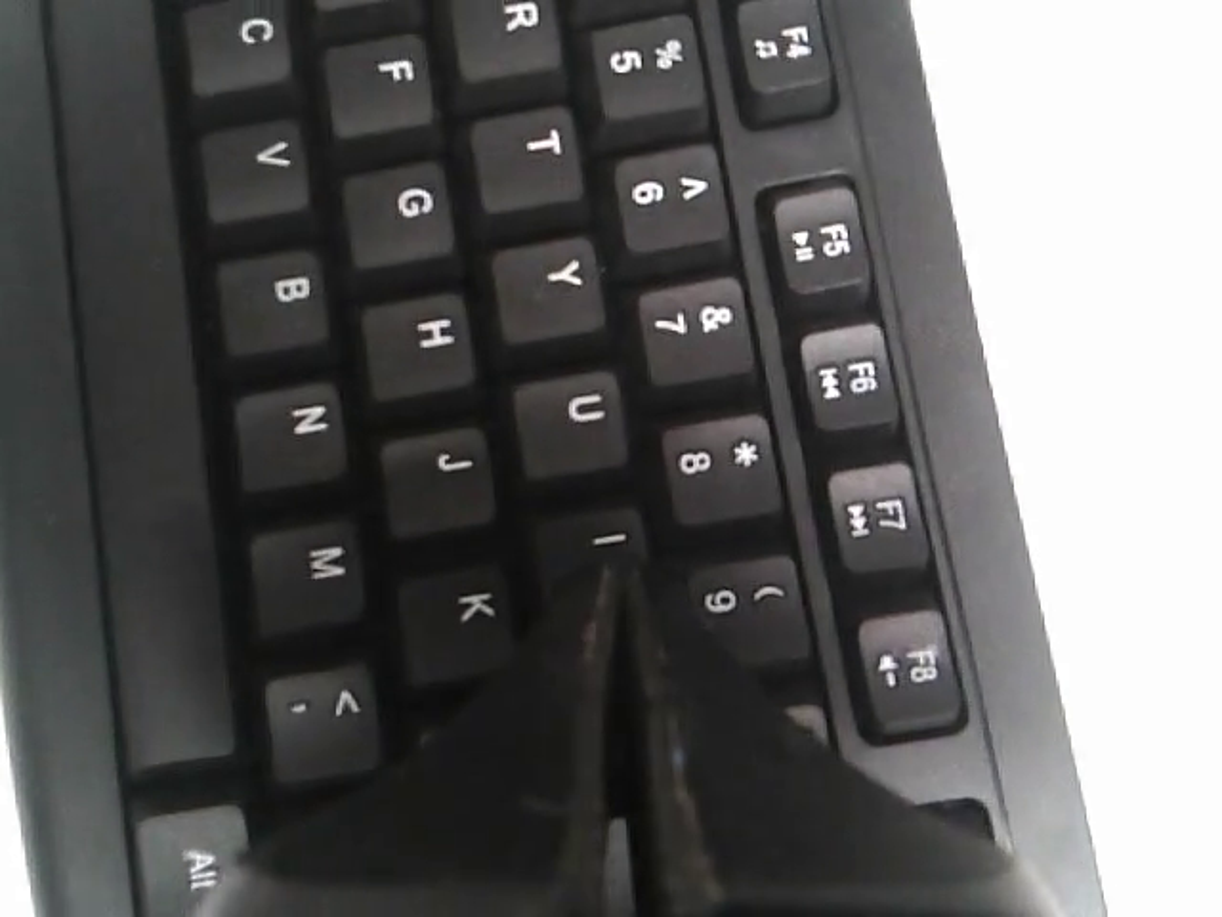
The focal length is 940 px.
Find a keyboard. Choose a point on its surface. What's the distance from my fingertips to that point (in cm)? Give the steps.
Where the fingertips would meet: at (621, 685), depth ~ 12.0 cm
Keyboard: at (478, 300), depth ~ 13.3 cm
Ahead = object depth - fingertip depth = 13.3 - 12.0 = 1.3 cm
Right of the fingertips ~ -2.0 cm
Down from the fingertips ~ -5.1 cm
Straight-line distance = sqrt(ahead**2 + right**2 + down**2) = sqrt(1.3**2 + (-2.0)**2 + (-5.1)**2) = 5.6 cm
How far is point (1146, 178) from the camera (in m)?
0.144
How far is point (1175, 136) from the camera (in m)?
0.145
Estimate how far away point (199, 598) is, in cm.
12.9
